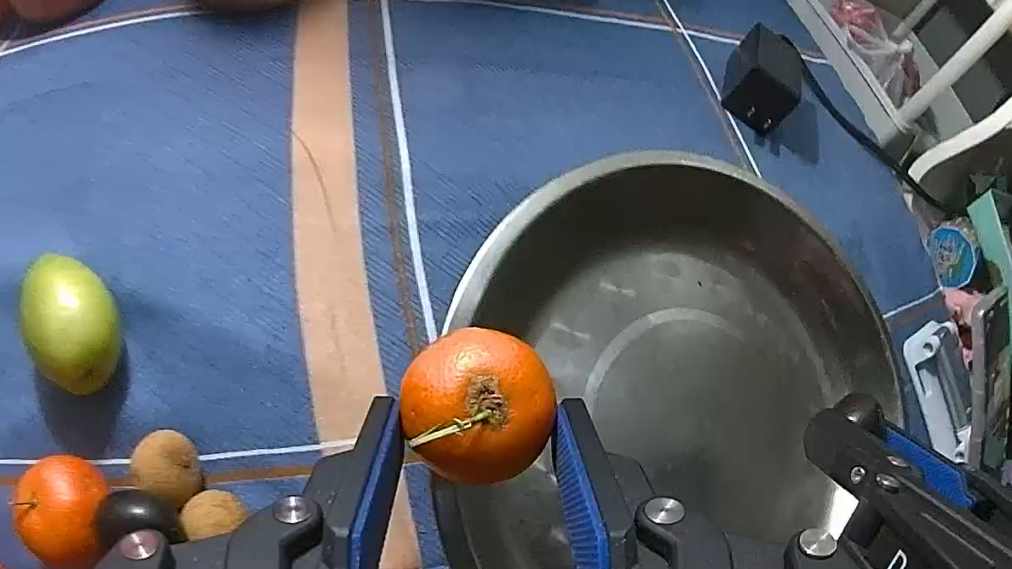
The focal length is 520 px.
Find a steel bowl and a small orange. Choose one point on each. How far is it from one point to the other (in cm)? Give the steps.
Steel bowl: pixel (677, 294), depth ~ 22.1 cm
Small orange: pixel (479, 387), depth ~ 10.6 cm
Offset across the image ~ 9.2 cm
Depth offset = 22.1 - 10.6 = 11.5 cm
Distance = sqrt(offset across the image**2 + depth offset**2) = sqrt(9.2**2 + 11.5**2) = 14.7 cm
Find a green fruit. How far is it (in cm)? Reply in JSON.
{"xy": [67, 310], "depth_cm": 13.1}
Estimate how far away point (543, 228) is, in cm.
18.4
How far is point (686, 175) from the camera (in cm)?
21.1
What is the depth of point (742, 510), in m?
0.186
